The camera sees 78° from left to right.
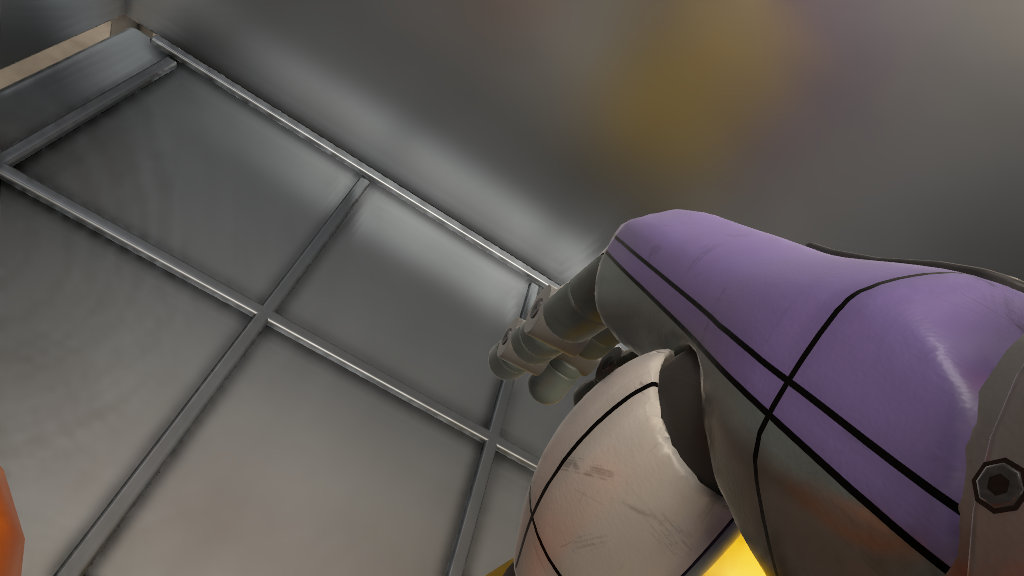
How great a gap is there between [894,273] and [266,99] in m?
0.438

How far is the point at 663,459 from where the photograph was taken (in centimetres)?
8.5

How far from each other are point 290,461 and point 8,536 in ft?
0.744

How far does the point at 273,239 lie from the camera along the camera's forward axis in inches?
14.56

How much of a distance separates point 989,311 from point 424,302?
0.355 meters

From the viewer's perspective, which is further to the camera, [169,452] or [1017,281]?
[169,452]

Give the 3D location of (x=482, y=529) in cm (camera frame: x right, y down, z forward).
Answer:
(-1.5, 12.4, 32.7)

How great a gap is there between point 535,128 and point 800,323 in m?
0.353

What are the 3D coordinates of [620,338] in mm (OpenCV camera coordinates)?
(21, 10, 123)

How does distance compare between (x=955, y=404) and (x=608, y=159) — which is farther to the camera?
(x=608, y=159)

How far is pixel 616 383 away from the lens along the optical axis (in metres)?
0.094

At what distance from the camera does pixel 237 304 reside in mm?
323

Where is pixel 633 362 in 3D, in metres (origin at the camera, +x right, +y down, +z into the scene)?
(0.018, 0.011, 0.096)

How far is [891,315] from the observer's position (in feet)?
0.212

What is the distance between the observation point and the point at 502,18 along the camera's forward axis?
1.210 feet

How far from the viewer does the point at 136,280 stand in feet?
1.017

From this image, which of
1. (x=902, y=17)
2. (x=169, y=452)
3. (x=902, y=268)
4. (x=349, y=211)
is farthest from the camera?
(x=349, y=211)

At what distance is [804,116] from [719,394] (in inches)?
13.60

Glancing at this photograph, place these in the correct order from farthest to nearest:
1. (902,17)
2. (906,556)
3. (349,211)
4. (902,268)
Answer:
1. (349,211)
2. (902,17)
3. (902,268)
4. (906,556)

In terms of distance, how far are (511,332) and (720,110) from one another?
246mm

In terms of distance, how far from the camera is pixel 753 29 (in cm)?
34.6

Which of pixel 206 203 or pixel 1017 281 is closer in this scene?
pixel 1017 281

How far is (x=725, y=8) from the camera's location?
34.2 centimetres
